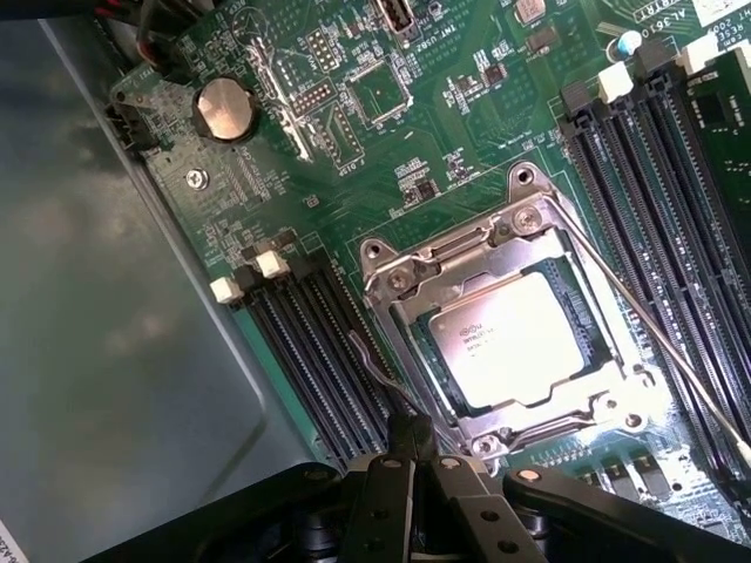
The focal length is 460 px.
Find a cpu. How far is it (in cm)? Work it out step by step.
Pixel: (515, 340)
Endpoints: (453, 375), (566, 318)
Size in the image = sqrt((566 - 453)^2 + (375 - 318)^2) = 127 px
True size ≈ 4.3 cm
Depth = focal length * true size / size in the image = 460 * 4.3 / 127 = 15.6 cm
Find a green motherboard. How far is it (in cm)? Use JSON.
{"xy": [458, 154], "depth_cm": 15.2}
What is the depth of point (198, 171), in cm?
16.9
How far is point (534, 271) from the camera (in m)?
0.152
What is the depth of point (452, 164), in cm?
15.3
